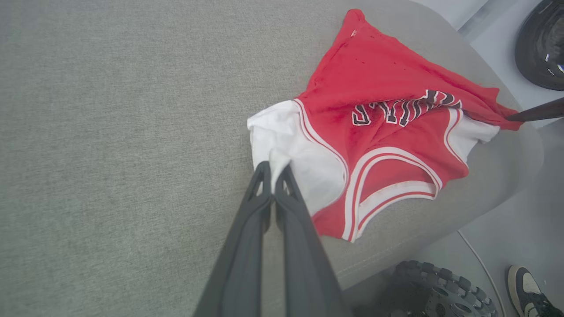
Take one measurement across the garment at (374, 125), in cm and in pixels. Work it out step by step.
True span ≈ 22.5 cm
Opposite edges: (318, 66), (438, 192)
Apparent span = √((438 − 318)² + (192 − 66)²) = 174 px
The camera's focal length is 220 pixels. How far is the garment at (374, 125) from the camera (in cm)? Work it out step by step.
Distance = focal length × true span ÷ apparent span = 220 × 22.5 ÷ 174 = 28.4 cm
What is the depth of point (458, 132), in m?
0.309
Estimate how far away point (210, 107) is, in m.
0.227
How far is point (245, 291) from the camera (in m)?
0.054
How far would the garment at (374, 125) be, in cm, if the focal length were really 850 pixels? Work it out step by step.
Distance = focal length × true span ÷ apparent span = 850 × 22.5 ÷ 174 = 109.9 cm
